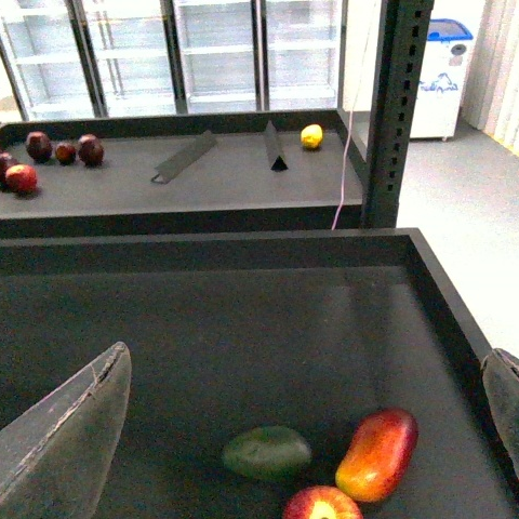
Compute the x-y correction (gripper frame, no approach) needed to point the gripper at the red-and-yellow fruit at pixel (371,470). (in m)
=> Right 0.095 m; down 0.339 m.
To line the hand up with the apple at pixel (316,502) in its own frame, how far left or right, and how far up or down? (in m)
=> Right 0.034 m; down 0.328 m.
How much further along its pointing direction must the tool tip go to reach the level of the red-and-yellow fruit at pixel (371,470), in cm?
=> 20.3 cm.
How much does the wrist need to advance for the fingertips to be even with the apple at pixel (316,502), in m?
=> 0.163 m.
